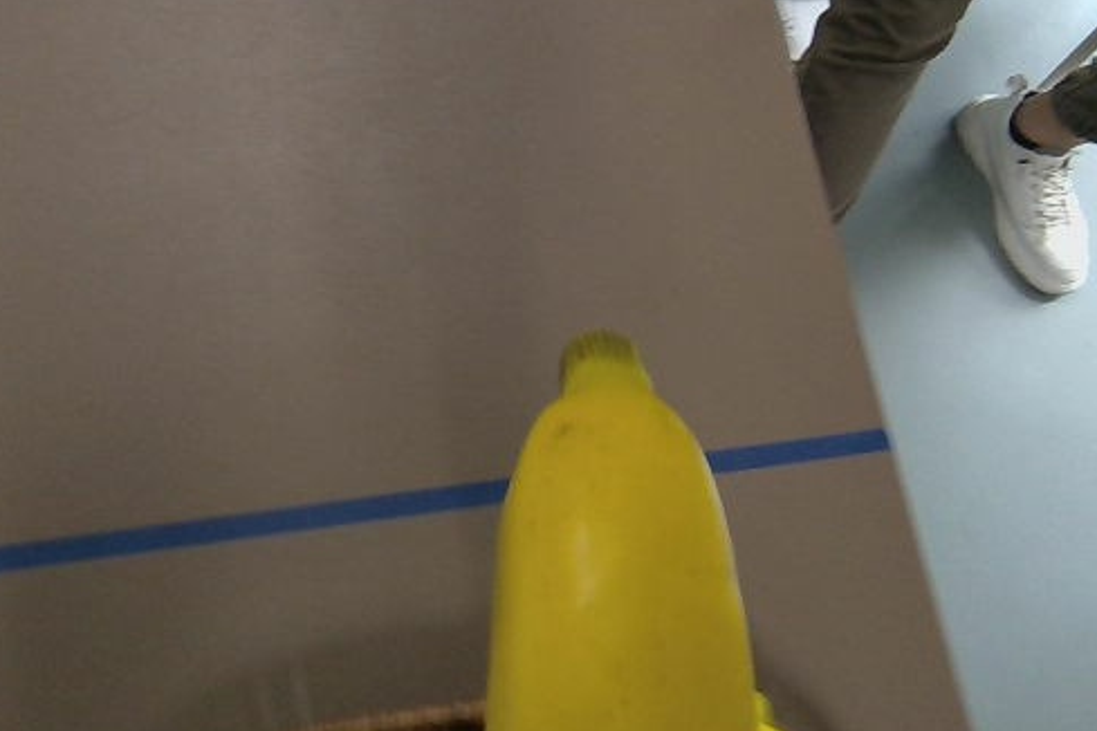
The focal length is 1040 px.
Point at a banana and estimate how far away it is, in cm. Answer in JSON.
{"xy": [620, 662], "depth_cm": 12.7}
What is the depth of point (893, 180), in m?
1.457
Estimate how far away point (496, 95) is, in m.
0.503
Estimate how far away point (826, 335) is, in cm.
47.7
